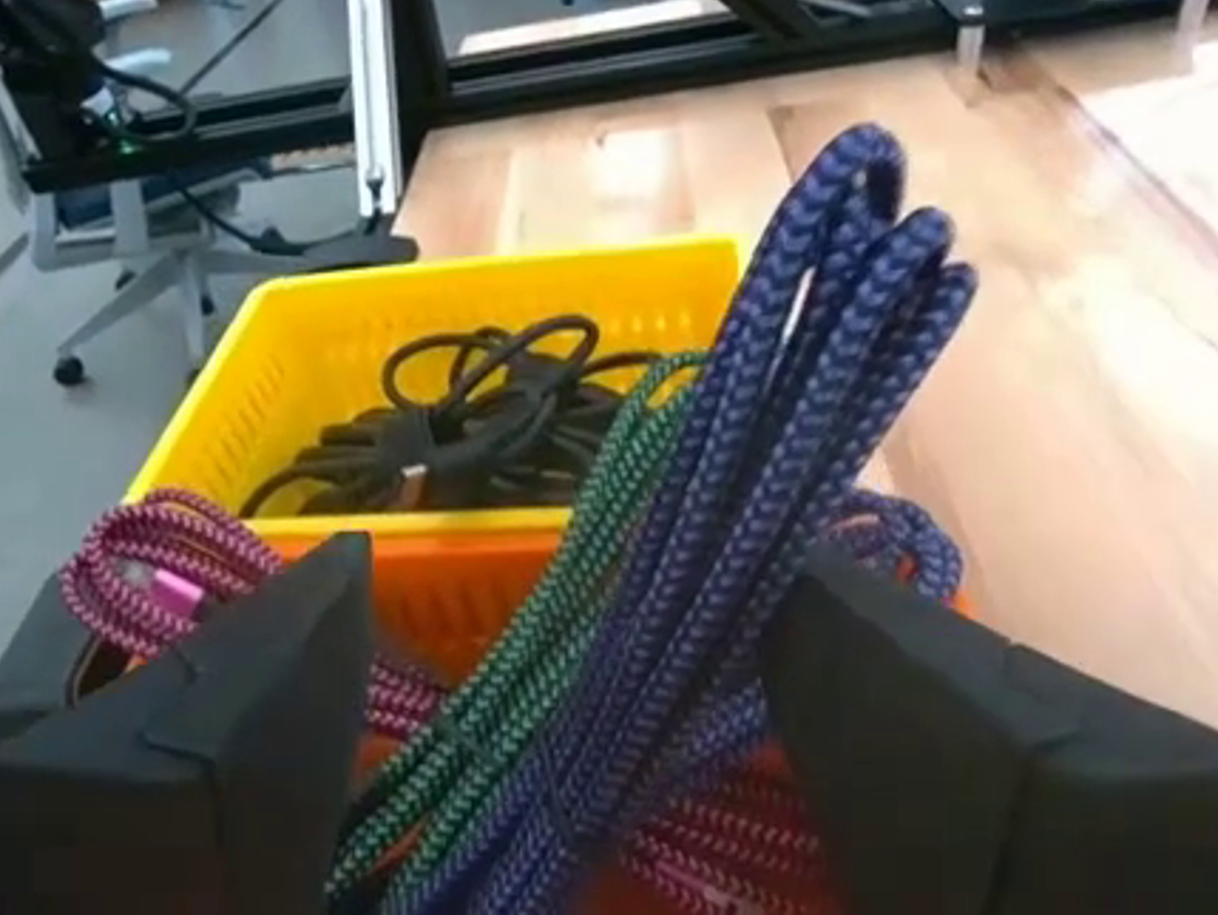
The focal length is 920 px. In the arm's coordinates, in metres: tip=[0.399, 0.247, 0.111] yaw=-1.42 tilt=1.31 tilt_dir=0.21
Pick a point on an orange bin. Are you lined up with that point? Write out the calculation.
Orange bin: pixel (518, 575)
Spot straight below the gripper: below the picture
Error right in the picture ≈ -0.015 m
Error up in the picture ≈ 0.051 m
Picture right, in the arm's axes = (cos(yaw), sin(yaw)) = (cos(-1.42), sin(-1.42)) = (0.150, -0.989)
Picture up, in the arm's axes = (-sin(yaw), cos(yaw)) = (0.989, 0.150)
Move = error right × picture right + error up × picture up = -0.015 × (0.150, -0.989) + 0.051 × (0.989, 0.150) = (0.048, 0.022) m
Goal = tip + move = (0.399, 0.247) + (0.048, 0.022) = (0.447, 0.269) m
Distance to move = √(0.048² + 0.022²) = 0.053 m
Lined up (within 0.02 m)? 0.053 ≥ 0.02, so no
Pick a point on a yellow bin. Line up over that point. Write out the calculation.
Yellow bin: pixel (293, 319)
Spot straight below the gripper: below the picture
Error right in the picture ≈ -0.083 m
Error up in the picture ≈ 0.174 m
Picture right, in the arm's axes = (cos(yaw), sin(yaw)) = (cos(-1.42), sin(-1.42)) = (0.150, -0.989)
Picture up, in the arm's axes = (-sin(yaw), cos(yaw)) = (0.989, 0.150)
Move = error right × picture right + error up × picture up = -0.083 × (0.150, -0.989) + 0.174 × (0.989, 0.150) = (0.160, 0.108) m
Goal = tip + move = (0.399, 0.247) + (0.160, 0.108) = (0.559, 0.355) m
Distance to move = √(0.160² + 0.108²) = 0.193 m
Already lined up (within 0.02 m)? 0.193 ≥ 0.02, so no
